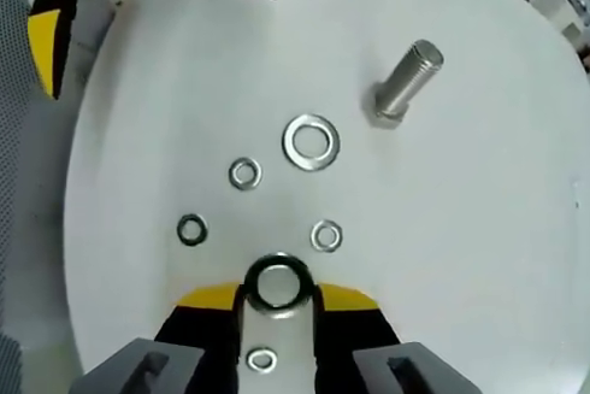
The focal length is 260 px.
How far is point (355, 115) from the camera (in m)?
0.162
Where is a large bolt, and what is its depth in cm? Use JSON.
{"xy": [420, 63], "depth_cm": 9.9}
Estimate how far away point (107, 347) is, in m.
0.126
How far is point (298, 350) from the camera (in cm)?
13.0
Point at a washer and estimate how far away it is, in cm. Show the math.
Location: (305, 121)
Edge pixels: (290, 122), (330, 162)
Span in the image = sqrt((330 - 290)^2 + (162 - 122)^2) = 57 px
Physical span: about 3.6 cm
Distance = focal length * physical span / span in the image = 260 * 3.6 / 57 = 16.4 cm
